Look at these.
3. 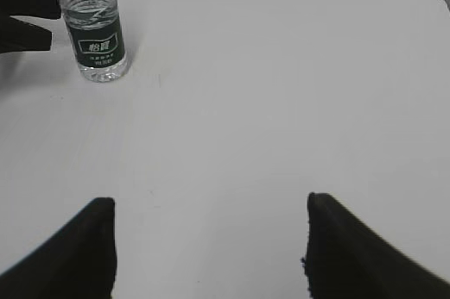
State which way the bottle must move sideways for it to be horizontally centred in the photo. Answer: right
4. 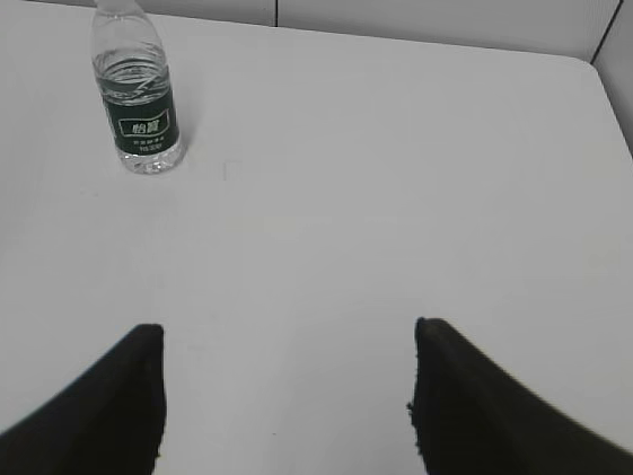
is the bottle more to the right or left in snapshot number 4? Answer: left
